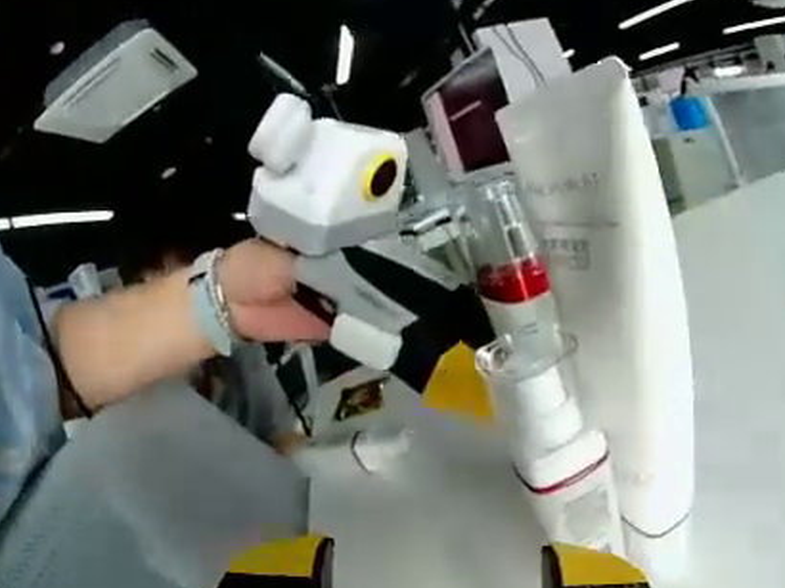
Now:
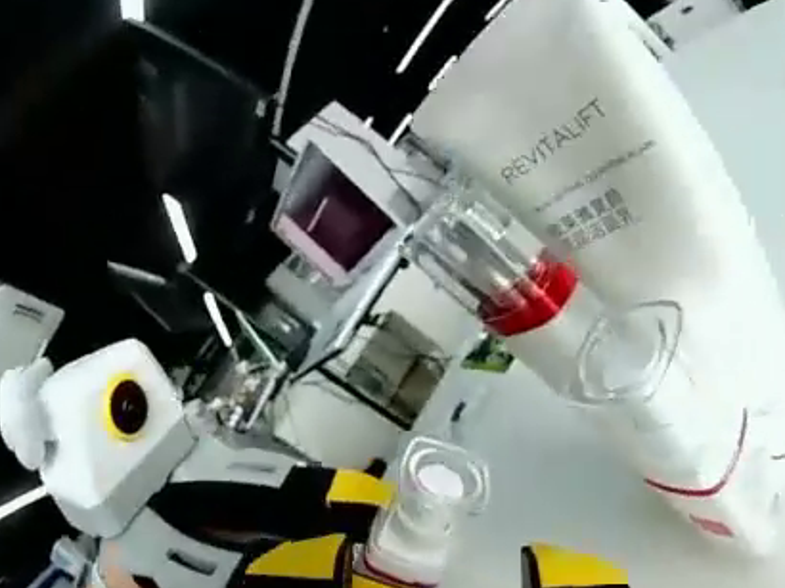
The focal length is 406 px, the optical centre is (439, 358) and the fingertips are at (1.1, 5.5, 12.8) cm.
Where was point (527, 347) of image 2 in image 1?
[498, 313]
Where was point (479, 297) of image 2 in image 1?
[481, 263]
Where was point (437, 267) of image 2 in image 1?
[465, 230]
